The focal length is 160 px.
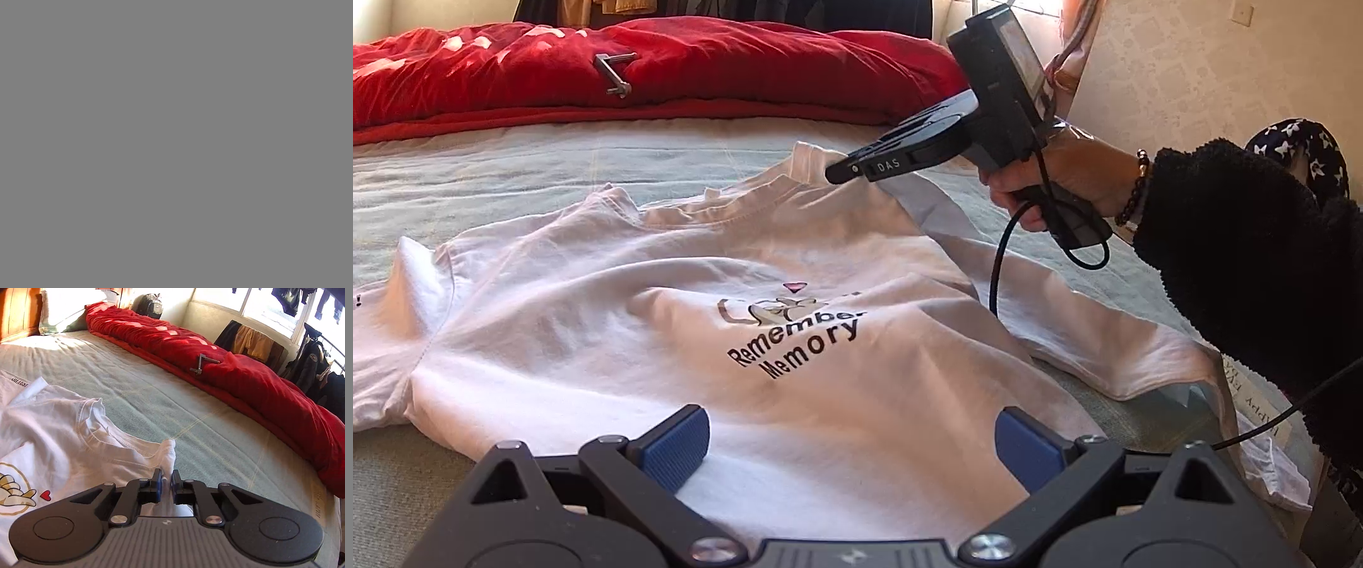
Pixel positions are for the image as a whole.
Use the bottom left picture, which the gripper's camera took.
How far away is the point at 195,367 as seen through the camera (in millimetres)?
504

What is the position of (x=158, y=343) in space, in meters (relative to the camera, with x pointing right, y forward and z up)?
(-0.034, 0.563, 0.365)

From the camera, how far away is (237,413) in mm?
436

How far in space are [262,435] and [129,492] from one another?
0.413m

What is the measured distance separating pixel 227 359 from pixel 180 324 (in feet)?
6.768

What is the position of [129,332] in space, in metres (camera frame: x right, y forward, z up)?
(-0.174, 0.628, 0.484)

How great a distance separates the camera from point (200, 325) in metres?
1.912

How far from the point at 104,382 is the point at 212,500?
0.389m

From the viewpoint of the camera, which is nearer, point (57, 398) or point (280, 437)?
point (57, 398)

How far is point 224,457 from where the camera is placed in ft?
0.914

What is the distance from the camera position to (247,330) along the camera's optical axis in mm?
1126

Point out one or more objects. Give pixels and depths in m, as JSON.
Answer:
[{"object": "small metal crank", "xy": [200, 364], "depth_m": 0.501}, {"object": "rolled red duvet", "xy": [248, 381], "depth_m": 0.415}, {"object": "pale green bedspread", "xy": [172, 408], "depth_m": 0.352}]

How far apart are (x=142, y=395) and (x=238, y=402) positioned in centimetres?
28.8

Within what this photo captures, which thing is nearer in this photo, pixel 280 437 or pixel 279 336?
pixel 280 437

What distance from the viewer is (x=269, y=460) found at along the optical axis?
0.313 meters

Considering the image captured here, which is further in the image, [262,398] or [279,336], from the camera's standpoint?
[279,336]

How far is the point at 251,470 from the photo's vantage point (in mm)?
273

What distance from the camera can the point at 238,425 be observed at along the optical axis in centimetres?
38.3
